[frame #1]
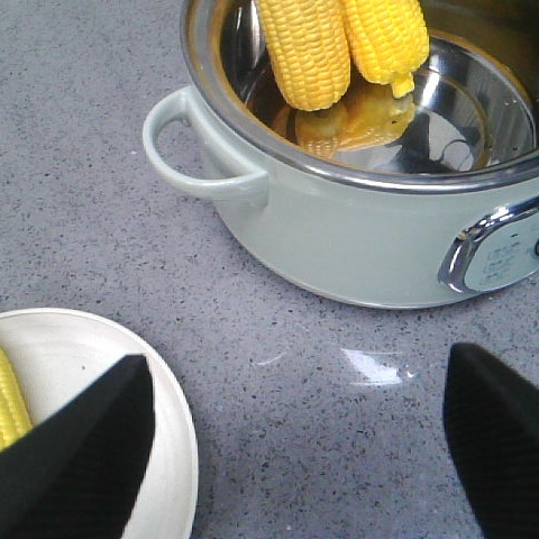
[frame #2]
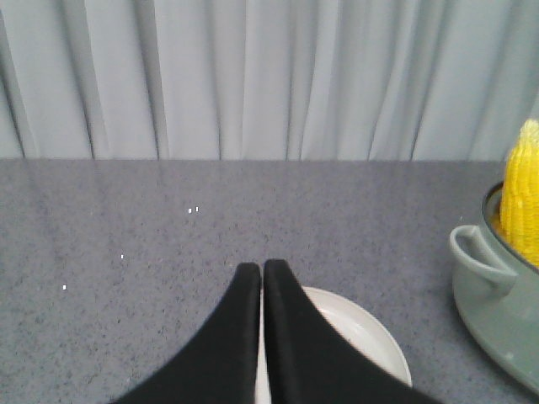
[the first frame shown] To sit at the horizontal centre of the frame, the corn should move left.
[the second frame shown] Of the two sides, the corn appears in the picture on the right.
